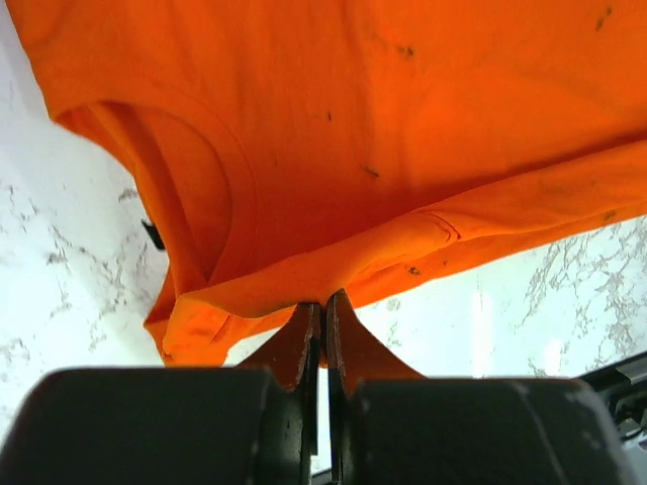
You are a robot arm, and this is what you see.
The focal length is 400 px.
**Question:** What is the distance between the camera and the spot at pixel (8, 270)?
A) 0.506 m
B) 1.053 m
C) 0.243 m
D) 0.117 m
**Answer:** C)

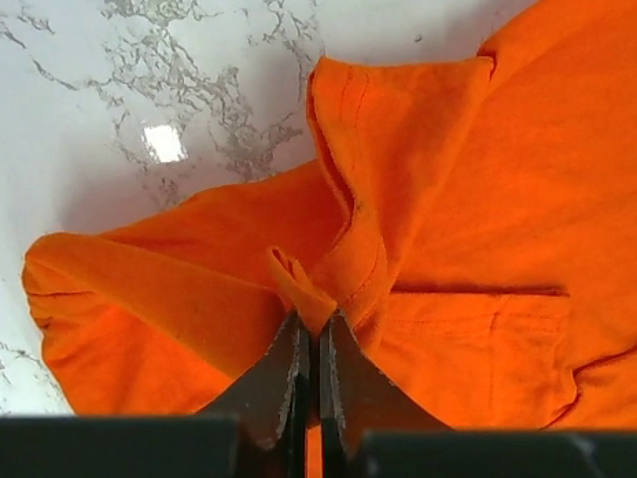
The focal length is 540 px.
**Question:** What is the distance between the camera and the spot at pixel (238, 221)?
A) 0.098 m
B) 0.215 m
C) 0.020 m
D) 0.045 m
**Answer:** B)

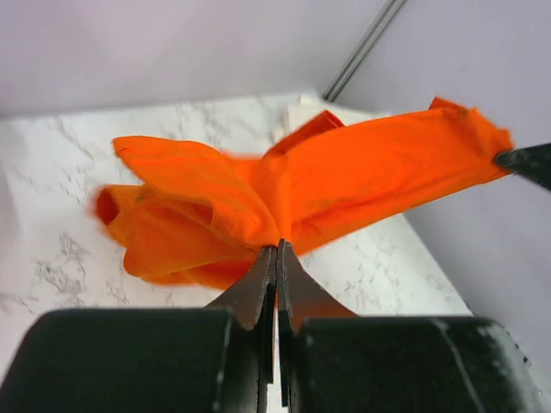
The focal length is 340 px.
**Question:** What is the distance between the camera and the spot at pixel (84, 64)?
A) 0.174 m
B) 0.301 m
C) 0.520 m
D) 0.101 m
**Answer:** C)

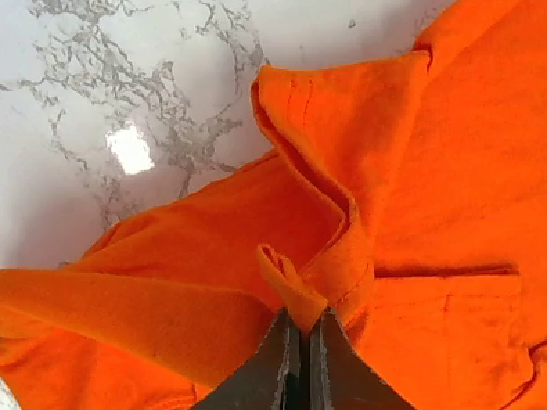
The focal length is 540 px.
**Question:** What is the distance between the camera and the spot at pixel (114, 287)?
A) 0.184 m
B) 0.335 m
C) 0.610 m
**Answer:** A)

